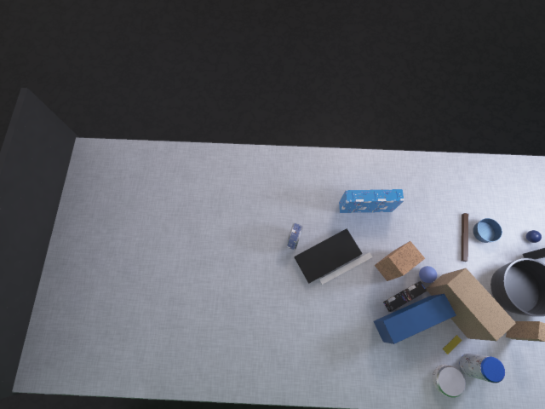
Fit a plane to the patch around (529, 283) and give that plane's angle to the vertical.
89 deg
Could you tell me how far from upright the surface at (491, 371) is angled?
90 deg
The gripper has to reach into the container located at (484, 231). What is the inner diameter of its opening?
7.9 cm
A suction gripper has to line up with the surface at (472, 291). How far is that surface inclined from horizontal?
0 deg
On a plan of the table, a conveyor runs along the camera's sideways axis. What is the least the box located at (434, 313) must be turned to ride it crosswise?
68 deg
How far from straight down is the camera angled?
19 deg
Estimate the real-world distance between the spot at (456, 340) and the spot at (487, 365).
13.3 cm
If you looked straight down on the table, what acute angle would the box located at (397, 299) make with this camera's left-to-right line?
28 deg
